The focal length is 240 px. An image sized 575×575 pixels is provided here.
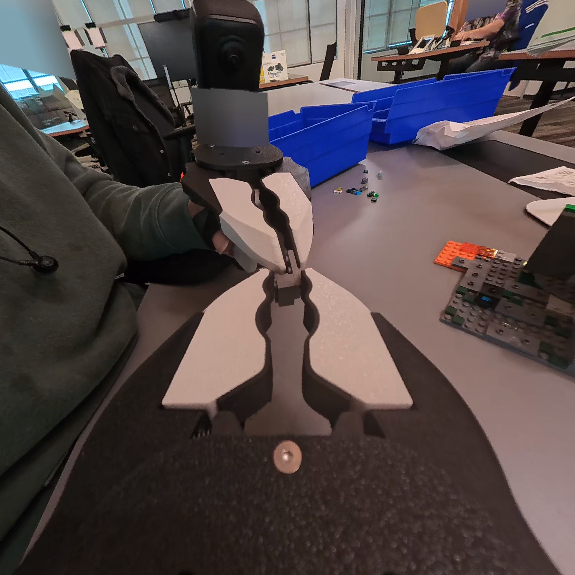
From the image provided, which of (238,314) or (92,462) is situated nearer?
(92,462)

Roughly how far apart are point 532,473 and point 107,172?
143.41 inches

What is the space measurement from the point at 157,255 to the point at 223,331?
0.895ft

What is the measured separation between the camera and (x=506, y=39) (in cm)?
249.5

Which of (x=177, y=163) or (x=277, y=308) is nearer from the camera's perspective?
(x=277, y=308)

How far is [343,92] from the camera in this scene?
1.022 meters

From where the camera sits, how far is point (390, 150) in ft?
1.918

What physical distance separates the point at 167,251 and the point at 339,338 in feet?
0.933

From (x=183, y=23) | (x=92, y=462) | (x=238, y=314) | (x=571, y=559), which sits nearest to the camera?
(x=92, y=462)

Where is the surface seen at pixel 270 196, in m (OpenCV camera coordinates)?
(-0.012, -0.065, 0.173)

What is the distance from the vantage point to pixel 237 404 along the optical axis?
2.64 inches

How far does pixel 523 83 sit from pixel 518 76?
3.139 m

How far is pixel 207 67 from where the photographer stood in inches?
6.32

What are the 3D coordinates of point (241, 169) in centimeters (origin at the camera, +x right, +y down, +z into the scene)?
(-3.6, -9.2, 18.6)

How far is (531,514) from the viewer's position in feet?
0.415

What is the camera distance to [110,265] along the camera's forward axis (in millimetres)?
245

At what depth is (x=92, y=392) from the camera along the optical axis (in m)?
0.204

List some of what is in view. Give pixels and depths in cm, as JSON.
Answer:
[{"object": "orange plate", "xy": [454, 252], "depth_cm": 27.9}, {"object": "small grey brick", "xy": [287, 290], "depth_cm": 13.1}]
